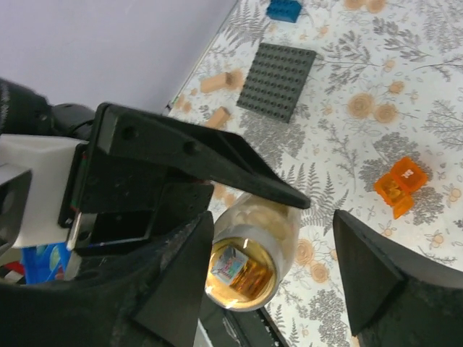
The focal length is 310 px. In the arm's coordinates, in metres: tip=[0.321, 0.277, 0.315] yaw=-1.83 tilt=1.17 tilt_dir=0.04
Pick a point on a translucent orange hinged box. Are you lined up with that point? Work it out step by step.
Translucent orange hinged box: pixel (401, 182)
Where the gripper would land, going straight down: (413, 230)
Offset right in the picture ≈ -0.004 m
Offset up in the picture ≈ 0.060 m
Picture right, in the arm's axes = (cos(yaw), sin(yaw)) = (cos(-1.83), sin(-1.83)) = (-0.256, -0.967)
Picture up, in the arm's axes = (-sin(yaw), cos(yaw)) = (0.967, -0.256)
Move = offset right × picture right + offset up × picture up = -0.004 × (-0.256, -0.967) + 0.060 × (0.967, -0.256) = (0.059, -0.011) m
New position = tip + move = (0.321, 0.277) + (0.059, -0.011) = (0.380, 0.266) m
Length of the move = √(0.059² + (-0.011)²) = 0.060 m
Lined up (within 0.02 m)? 0.060 ≥ 0.02, so no
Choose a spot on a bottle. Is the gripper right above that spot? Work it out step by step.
Bottle: pixel (257, 225)
Where the gripper would land, going straight down: (413, 230)
Offset right in the picture ≈ -0.015 m
Offset up in the picture ≈ -0.004 m
Picture right, in the arm's axes = (cos(yaw), sin(yaw)) = (cos(-1.83), sin(-1.83)) = (-0.256, -0.967)
Picture up, in the arm's axes = (-sin(yaw), cos(yaw)) = (0.967, -0.256)
Move = offset right × picture right + offset up × picture up = -0.015 × (-0.256, -0.967) + (-0.004) × (0.967, -0.256) = (0.000, 0.016) m
New position = tip + move = (0.321, 0.277) + (0.000, 0.016) = (0.321, 0.293) m
Length of the move = √(0.000² + 0.016²) = 0.016 m
Lined up (within 0.02 m)? 0.016 < 0.02, so yes
